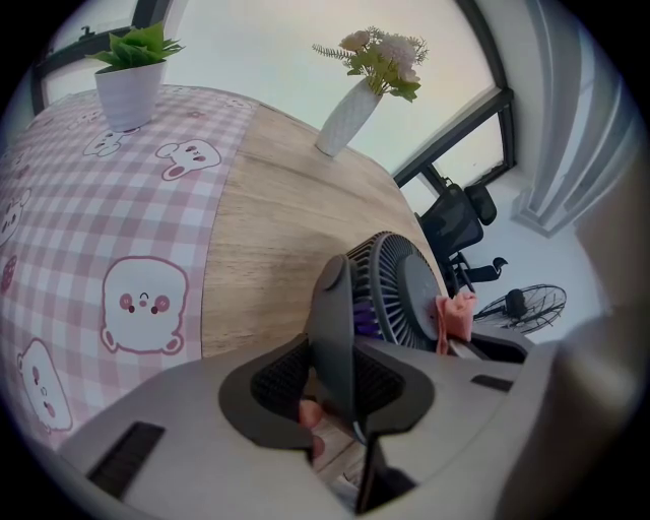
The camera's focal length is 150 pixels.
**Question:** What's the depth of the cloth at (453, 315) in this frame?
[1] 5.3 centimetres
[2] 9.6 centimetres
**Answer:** 2

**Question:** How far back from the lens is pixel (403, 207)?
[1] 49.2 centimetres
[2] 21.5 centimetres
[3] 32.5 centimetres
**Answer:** 1

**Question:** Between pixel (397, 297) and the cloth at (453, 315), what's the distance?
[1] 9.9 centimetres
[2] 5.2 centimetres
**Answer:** 2

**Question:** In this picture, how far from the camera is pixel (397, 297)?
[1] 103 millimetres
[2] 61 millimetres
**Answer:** 1

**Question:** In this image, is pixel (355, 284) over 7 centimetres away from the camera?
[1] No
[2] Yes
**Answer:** 2

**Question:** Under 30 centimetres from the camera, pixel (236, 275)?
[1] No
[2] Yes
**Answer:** 2

